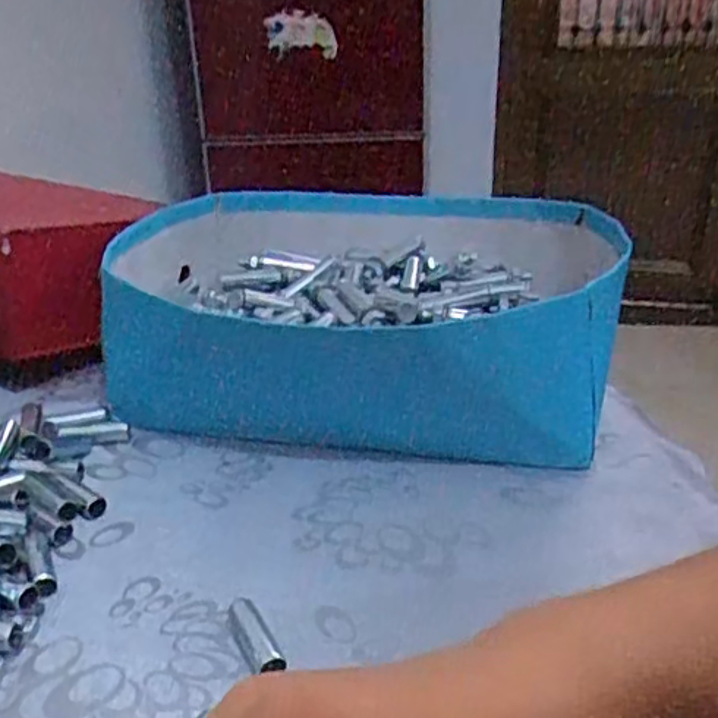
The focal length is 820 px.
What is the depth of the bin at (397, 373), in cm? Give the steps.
Edges: (102, 296), (615, 339)
True size ≈ 32.8 cm
Apparent size = sqrt((615 - 102)^2 + (339 - 296)^2) = 515 px
Depth = focal length * true size / apparent size = 820 * 32.8 / 515 = 52.2 cm
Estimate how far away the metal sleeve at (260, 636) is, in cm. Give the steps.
Edges: (235, 599), (275, 671)
True size ≈ 3.3 cm
Apparent size = sqrt((275 - 235)^2 + (671 - 599)^2) = 82 px
Depth = focal length * true size / apparent size = 820 * 3.3 / 82 = 33.0 cm
